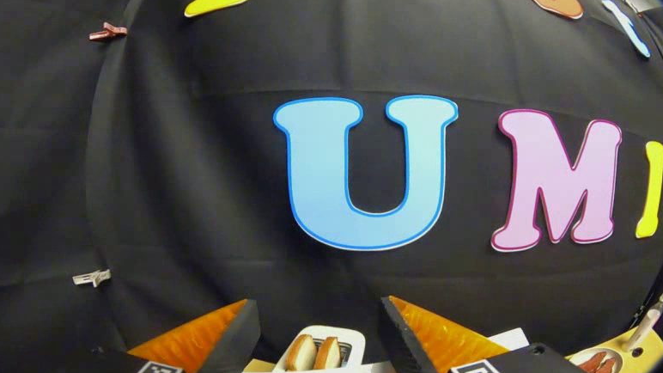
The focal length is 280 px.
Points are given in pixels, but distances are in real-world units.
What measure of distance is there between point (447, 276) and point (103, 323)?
843 mm

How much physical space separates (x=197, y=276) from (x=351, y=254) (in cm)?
34.5

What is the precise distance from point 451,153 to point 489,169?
81 millimetres

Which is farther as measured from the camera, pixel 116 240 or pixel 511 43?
pixel 116 240

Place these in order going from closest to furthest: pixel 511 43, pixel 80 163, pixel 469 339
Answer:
pixel 469 339, pixel 511 43, pixel 80 163

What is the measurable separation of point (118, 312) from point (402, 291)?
72.5 centimetres

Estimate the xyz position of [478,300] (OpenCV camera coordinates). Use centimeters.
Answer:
(29.0, 24.8, 43.6)

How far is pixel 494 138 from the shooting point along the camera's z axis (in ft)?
1.375

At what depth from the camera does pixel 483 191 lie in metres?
0.429

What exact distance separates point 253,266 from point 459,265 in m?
0.389

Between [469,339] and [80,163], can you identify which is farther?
[80,163]

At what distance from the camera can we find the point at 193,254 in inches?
20.31

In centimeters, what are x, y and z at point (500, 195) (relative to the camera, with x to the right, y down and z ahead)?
(30.3, 1.7, 42.5)

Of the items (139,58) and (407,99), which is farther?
(139,58)

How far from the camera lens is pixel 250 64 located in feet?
1.520

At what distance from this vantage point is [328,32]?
44.0 centimetres

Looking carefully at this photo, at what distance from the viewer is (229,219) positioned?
0.499 metres

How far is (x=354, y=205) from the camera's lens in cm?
46.6

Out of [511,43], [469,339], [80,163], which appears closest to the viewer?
[469,339]

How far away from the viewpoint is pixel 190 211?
1.664ft

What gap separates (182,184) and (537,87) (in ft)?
2.437

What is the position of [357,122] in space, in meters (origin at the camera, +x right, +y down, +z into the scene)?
(0.045, -0.122, 0.448)

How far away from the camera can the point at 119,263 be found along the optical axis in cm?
51.9
